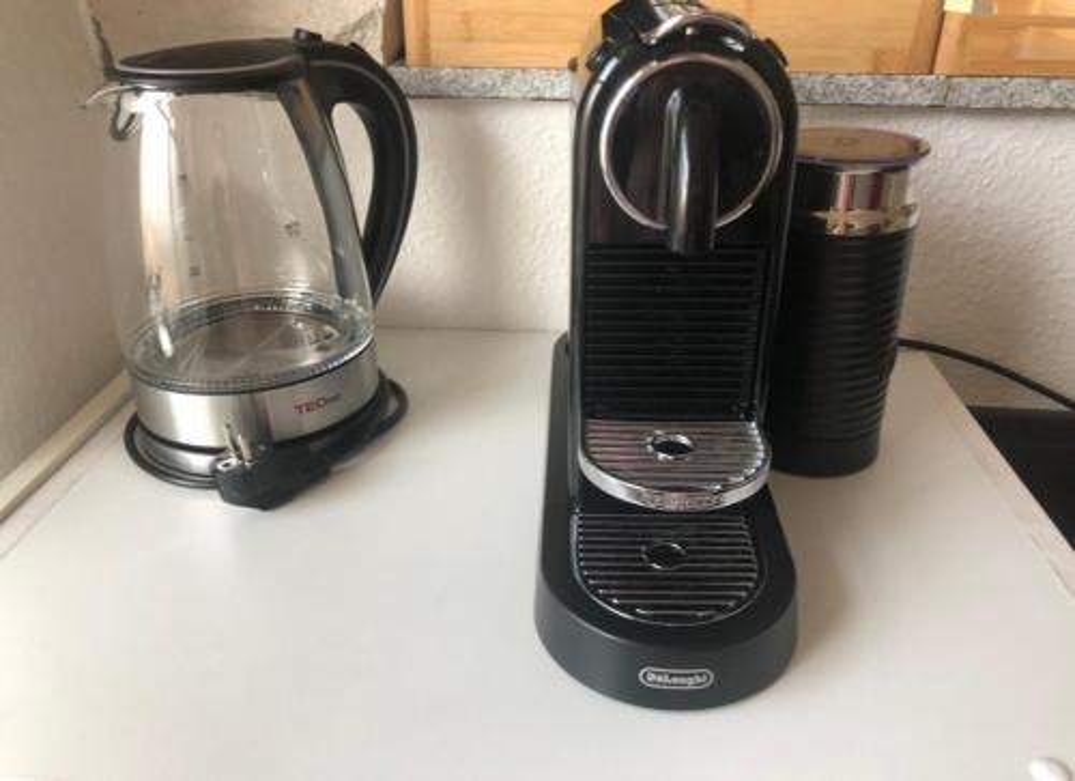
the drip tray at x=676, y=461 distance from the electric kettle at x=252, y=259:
0.336 m.
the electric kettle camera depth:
0.940 m.
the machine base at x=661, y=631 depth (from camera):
0.699 m.
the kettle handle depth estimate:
0.871 m.
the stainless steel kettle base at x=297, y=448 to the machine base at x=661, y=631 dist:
0.256 m.
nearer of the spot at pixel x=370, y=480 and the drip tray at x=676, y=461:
The drip tray at x=676, y=461.
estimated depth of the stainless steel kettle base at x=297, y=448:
0.849 m.
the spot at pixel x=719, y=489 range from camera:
0.719 m.
